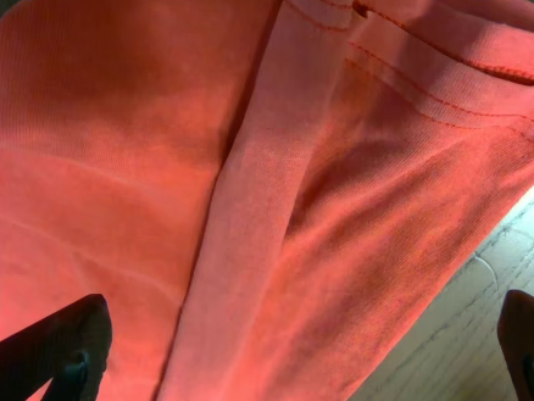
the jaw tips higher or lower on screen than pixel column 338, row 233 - lower
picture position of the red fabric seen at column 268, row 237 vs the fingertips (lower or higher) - higher
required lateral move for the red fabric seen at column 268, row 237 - left
